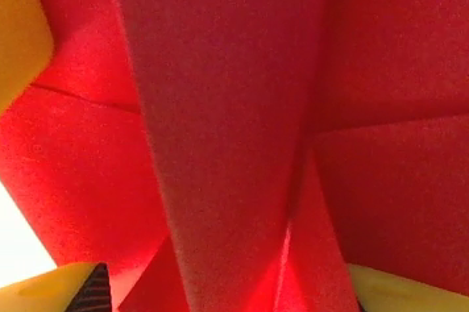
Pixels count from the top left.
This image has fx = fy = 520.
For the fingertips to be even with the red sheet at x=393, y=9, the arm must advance 0.3in.
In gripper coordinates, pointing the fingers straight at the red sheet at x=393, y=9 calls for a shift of 1.1in to the right and 2.0in up.
